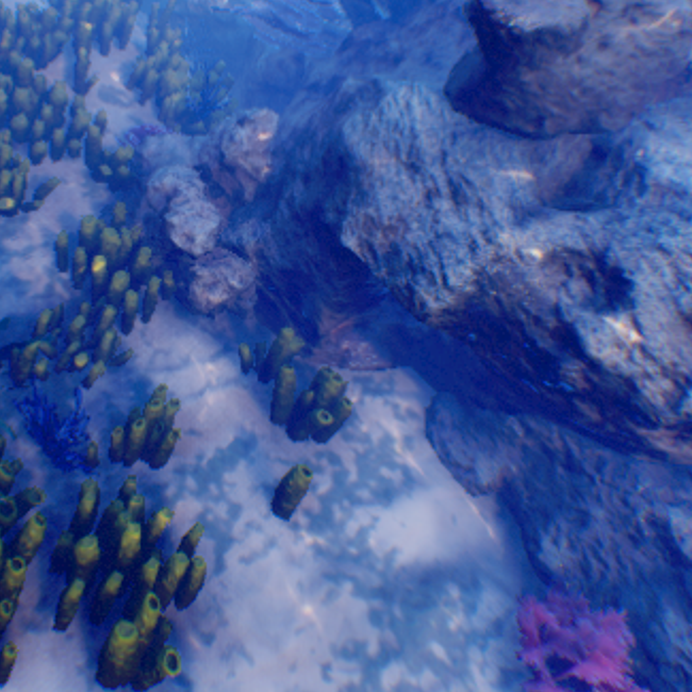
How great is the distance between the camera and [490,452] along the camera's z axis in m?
6.81

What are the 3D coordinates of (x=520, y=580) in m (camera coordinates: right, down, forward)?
(1.36, 1.88, 6.37)

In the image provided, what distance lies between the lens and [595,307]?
5.16 metres

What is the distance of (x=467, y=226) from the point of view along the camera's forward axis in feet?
17.0

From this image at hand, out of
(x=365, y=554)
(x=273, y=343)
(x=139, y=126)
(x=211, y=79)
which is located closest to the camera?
(x=365, y=554)

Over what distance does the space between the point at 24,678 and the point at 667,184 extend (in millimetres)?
5507

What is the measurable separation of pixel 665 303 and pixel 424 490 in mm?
2628

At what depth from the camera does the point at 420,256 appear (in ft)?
17.2

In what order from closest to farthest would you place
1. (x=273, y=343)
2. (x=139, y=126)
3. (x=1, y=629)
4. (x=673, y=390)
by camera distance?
(x=1, y=629), (x=673, y=390), (x=273, y=343), (x=139, y=126)

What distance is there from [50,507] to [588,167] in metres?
4.95

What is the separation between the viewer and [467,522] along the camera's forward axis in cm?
654

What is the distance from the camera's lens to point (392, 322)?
23.8 feet

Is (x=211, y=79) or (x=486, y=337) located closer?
(x=486, y=337)

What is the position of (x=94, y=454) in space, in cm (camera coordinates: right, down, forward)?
(-202, 86, 533)

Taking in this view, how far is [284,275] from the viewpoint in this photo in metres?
6.67

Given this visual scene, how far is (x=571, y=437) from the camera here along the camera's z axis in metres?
6.47

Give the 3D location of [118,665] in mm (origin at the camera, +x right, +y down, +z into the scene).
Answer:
(-1364, 1851, 4112)

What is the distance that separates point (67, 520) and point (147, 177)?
3.22 m

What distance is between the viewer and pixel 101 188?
7.15 metres

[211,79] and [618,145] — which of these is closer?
[618,145]

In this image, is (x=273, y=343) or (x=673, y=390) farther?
(x=273, y=343)

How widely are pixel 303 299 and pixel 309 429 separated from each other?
50.1 inches

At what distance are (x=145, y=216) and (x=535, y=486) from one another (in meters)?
4.34
